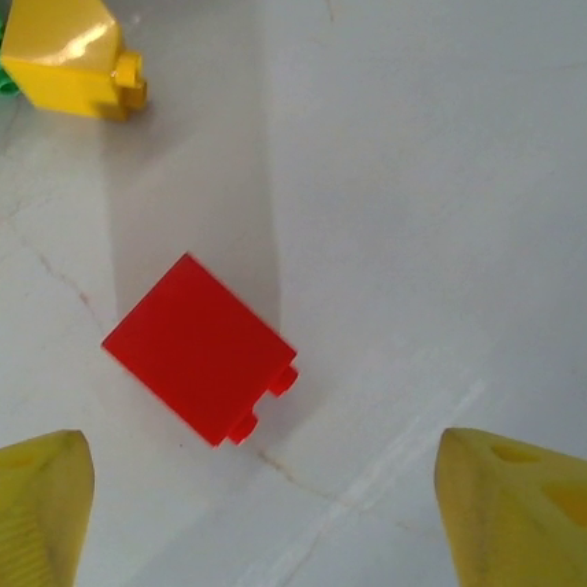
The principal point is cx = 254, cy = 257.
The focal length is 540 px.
What is the 3D position of the yellow wedge relative to the camera, given as x, y, z in inches with axes x right, y down, z forward? -> (-1.9, -2.2, 5.5)
